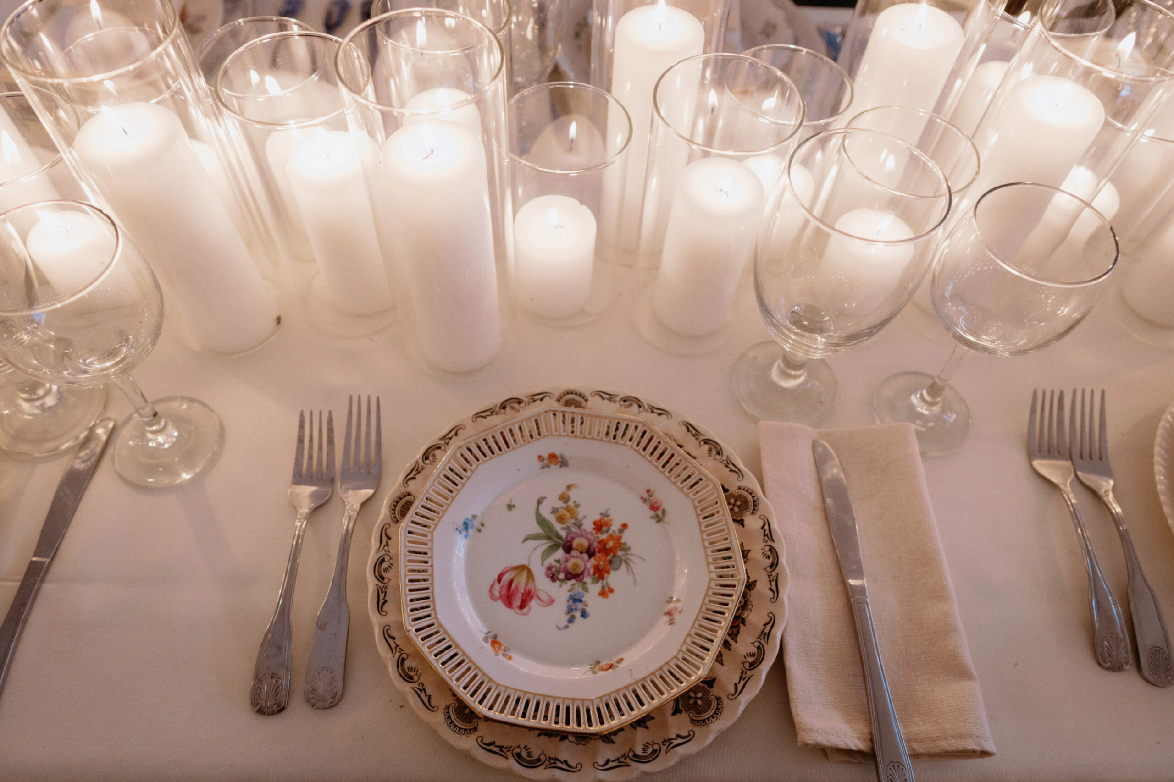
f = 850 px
[INFO] camera range to the stemmed wine glass @ (836, 262) (m): 0.515
[INFO] the pierced rim plate @ (568, 571) distance from the stemmed wine glass @ (836, 262) (m): 0.245
[INFO] sensor-to-beige napkin @ (891, 598) distance (m): 0.491
